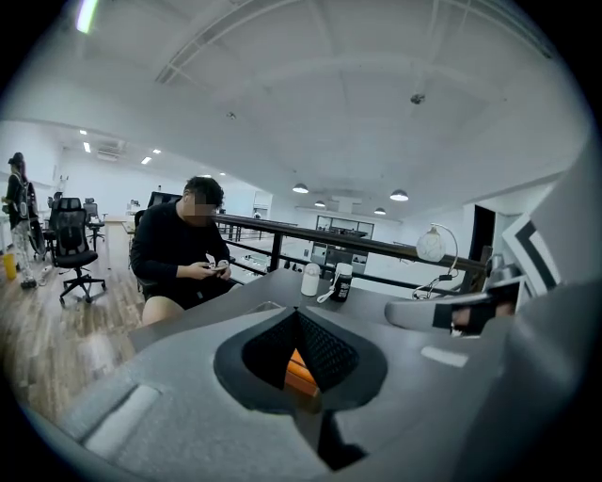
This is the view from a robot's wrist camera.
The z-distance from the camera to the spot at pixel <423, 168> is 2.8 m.
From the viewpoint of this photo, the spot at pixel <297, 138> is 3.2 m away.
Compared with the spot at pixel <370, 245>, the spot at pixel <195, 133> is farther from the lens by 1.3 m.
